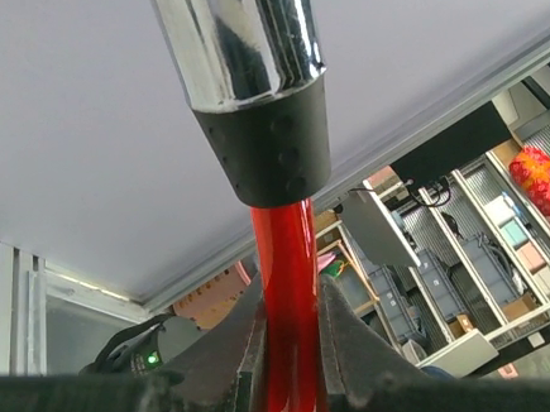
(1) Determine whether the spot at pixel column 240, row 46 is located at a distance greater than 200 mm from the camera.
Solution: No
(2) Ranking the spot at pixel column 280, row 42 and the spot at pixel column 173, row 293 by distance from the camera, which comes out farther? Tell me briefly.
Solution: The spot at pixel column 173, row 293 is more distant.
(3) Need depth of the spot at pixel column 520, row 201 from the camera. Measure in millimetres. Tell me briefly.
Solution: Estimated at 3702 mm.
